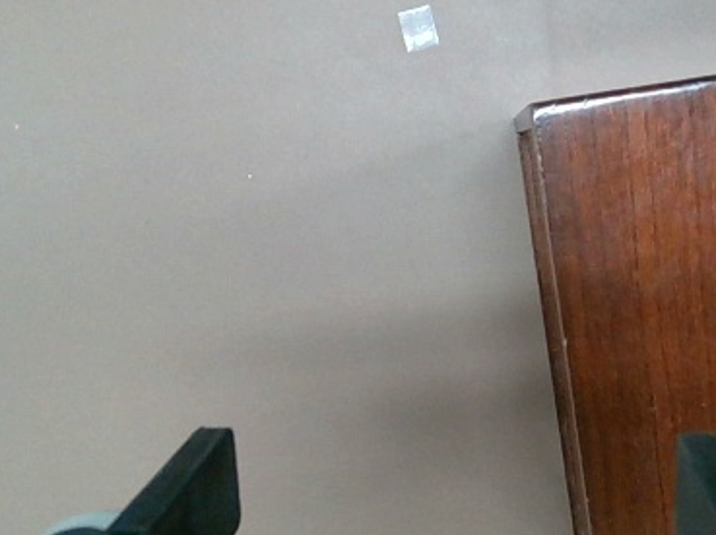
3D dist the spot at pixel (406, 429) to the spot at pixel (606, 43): 0.326 m
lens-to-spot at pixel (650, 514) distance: 0.356 m
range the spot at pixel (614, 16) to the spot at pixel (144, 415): 0.469 m
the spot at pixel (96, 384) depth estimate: 0.620 m
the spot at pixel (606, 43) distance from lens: 0.519 m
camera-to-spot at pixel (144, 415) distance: 0.617 m
